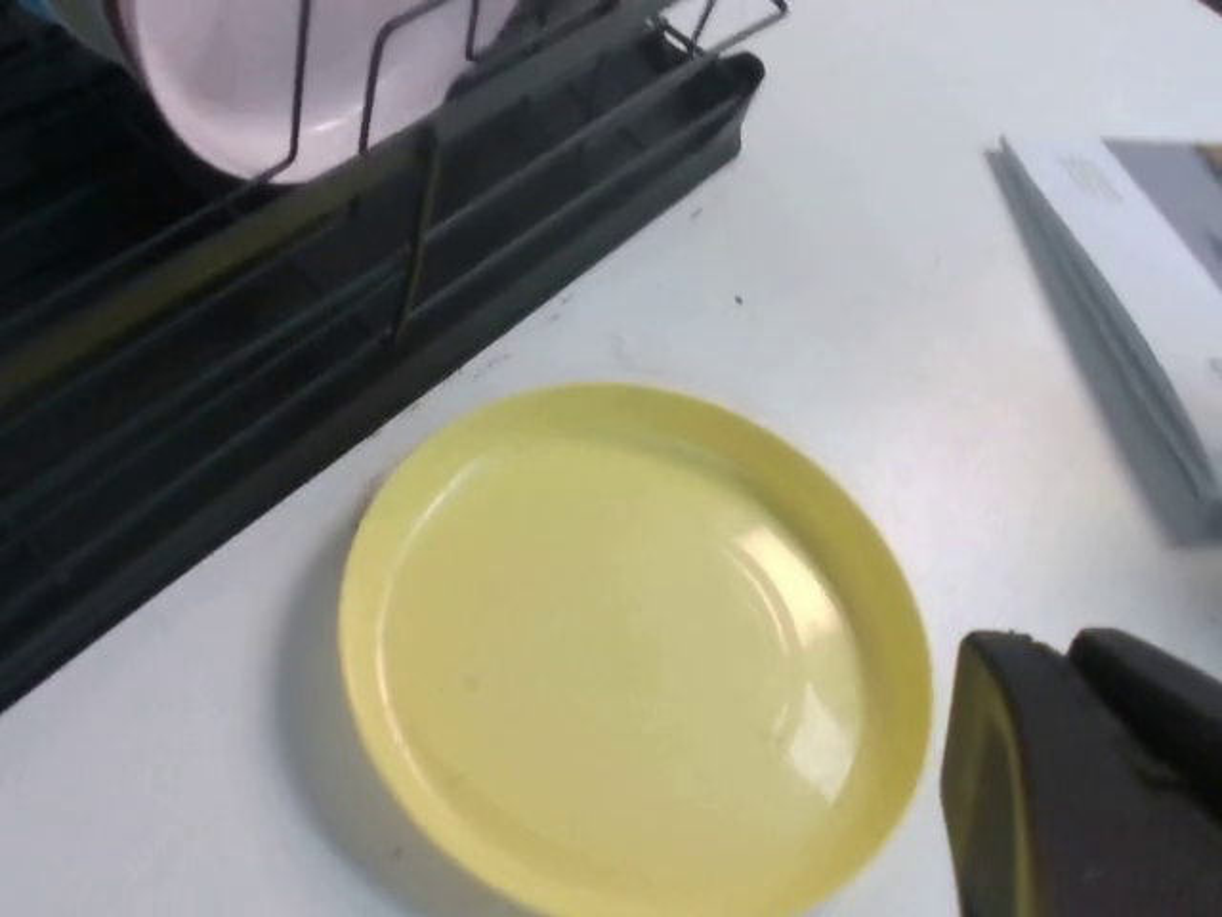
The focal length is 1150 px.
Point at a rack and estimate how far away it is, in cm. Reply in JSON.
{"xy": [289, 383], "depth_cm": 37.6}
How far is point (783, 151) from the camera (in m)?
0.503
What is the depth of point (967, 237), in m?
0.492
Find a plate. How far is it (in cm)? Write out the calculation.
Pixel: (631, 640)
Opposite edges: (338, 650), (927, 650)
Span in pixels = 927 - 338 = 589 px
Real span ≈ 17.8 cm
Depth = focal length · real span / span in pixels = 1150 · 17.8 / 589 = 34.8 cm
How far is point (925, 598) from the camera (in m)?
0.392
